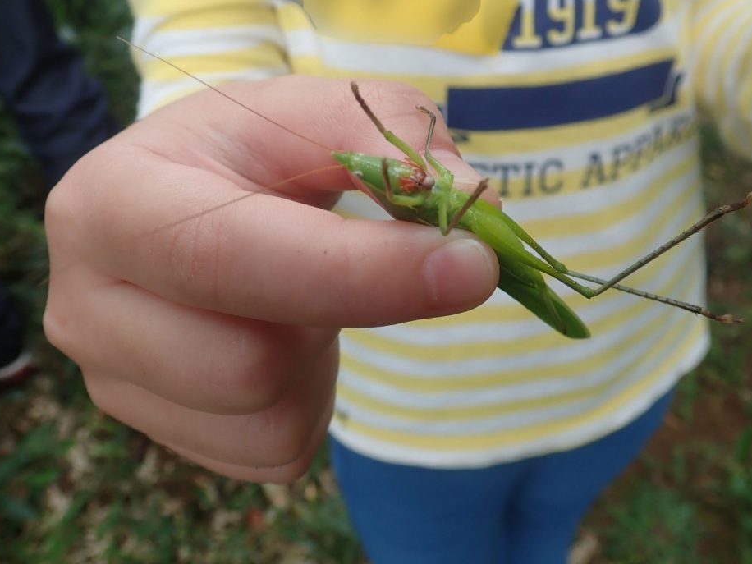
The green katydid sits 15.1cm from the camera.
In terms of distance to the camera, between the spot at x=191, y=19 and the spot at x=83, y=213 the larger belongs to the spot at x=191, y=19.
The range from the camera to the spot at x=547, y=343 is 20.9cm.
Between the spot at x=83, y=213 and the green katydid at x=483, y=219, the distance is 6.9cm.
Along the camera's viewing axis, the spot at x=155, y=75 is 20.1cm out.
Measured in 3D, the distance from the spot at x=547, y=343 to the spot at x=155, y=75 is 11.5cm.
